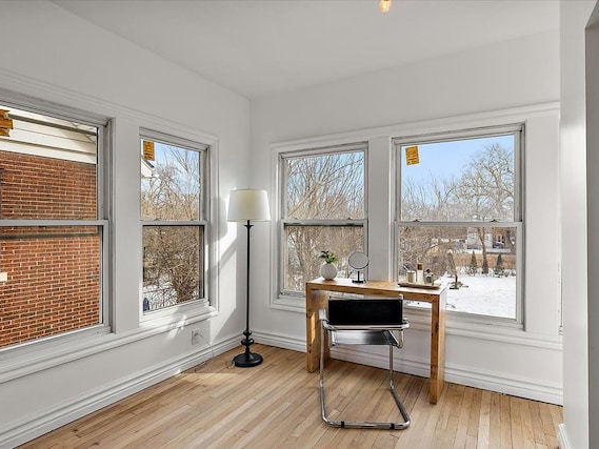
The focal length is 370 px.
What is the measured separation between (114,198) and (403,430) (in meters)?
2.51

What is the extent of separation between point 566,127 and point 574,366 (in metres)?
1.17

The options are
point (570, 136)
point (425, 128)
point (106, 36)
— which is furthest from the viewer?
point (425, 128)

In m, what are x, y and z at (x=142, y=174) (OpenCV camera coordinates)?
(-1.27, -0.41, 2.93)

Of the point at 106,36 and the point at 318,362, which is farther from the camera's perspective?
the point at 318,362

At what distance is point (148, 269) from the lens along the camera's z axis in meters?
2.97

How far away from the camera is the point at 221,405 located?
2.58m

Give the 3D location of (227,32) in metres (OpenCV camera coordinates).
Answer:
(-0.52, -1.39, 2.64)

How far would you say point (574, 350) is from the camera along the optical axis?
1799 mm

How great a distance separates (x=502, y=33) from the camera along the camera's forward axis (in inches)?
106

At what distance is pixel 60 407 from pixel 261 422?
1273mm

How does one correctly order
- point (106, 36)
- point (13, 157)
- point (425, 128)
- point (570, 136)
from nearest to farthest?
point (570, 136)
point (13, 157)
point (106, 36)
point (425, 128)

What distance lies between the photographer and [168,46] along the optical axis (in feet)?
9.27

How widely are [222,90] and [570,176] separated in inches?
117

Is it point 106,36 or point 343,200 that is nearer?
point 106,36

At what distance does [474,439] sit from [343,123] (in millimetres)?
2647

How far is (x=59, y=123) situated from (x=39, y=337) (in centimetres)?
139

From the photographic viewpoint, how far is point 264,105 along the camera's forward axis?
3920 millimetres

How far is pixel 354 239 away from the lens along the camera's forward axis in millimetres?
3543

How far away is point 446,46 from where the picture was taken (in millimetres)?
2888

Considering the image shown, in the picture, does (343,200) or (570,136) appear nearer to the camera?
(570,136)

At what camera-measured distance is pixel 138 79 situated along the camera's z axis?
281 cm

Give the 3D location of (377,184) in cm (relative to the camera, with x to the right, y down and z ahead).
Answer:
(70, -36, 335)
